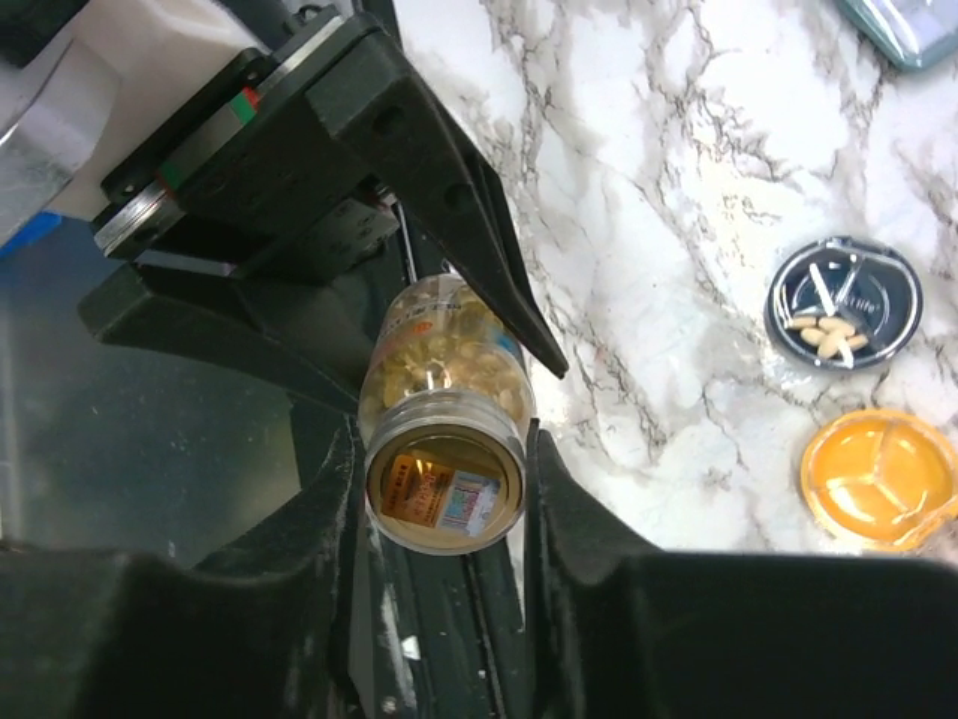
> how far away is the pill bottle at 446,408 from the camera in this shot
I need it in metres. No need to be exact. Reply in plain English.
0.14 m from the camera.
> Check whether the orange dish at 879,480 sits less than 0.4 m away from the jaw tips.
Yes.
